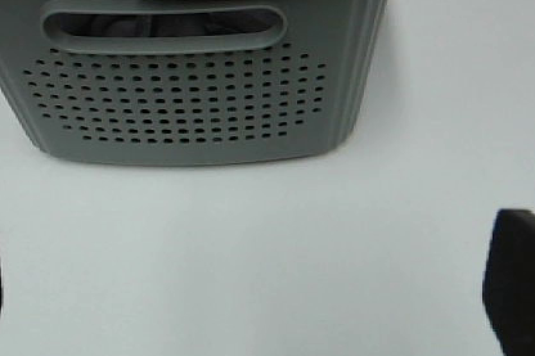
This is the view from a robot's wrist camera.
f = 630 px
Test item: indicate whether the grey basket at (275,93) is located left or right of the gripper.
Right, as far as I can tell.
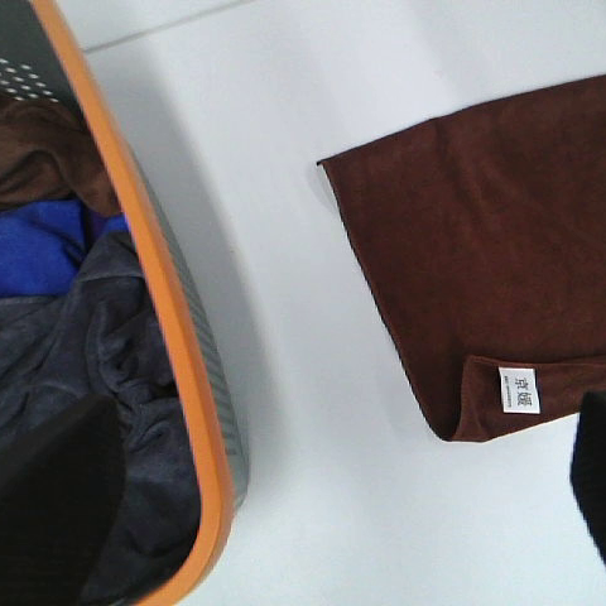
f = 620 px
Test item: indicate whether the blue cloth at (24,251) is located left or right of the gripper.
Left, as far as I can tell.
